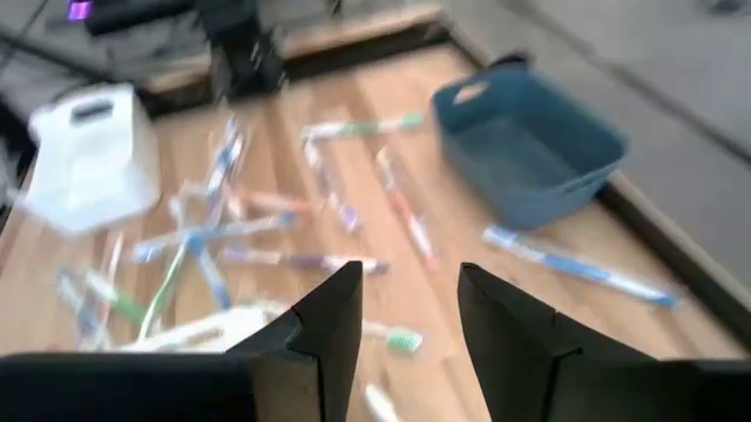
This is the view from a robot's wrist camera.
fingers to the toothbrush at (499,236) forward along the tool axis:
0.28 m.
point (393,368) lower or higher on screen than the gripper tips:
Lower.
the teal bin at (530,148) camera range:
0.50 m.
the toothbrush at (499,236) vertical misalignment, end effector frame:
Down 0.11 m.
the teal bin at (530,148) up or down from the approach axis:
Down.
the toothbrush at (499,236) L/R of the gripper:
Right.
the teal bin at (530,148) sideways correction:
Right 0.19 m.
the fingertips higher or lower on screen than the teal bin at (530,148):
Lower.
